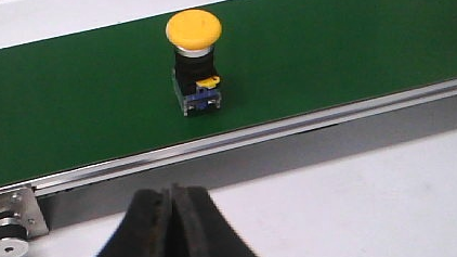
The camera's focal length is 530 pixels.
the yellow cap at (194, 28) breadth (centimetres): 3.7
